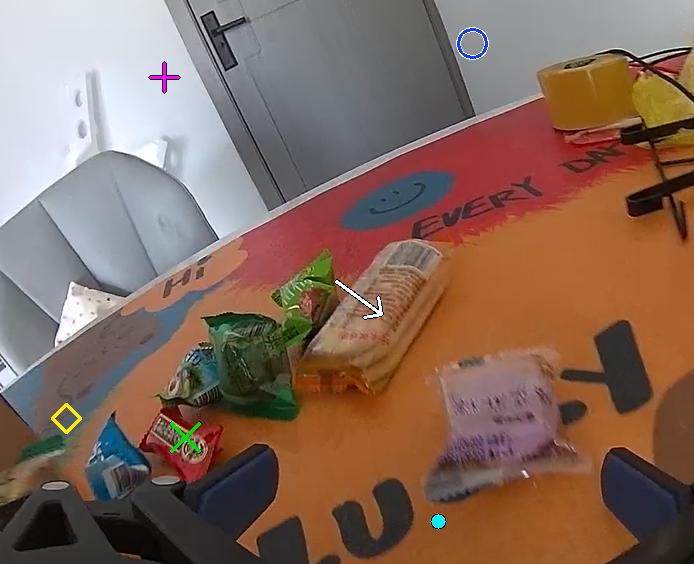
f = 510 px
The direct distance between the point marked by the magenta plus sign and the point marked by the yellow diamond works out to 1.631m.
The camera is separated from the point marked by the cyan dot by 0.158m.
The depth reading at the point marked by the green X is 0.236m.
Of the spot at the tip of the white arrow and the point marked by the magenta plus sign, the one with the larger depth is the point marked by the magenta plus sign.
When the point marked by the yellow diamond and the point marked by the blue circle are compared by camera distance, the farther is the point marked by the blue circle.
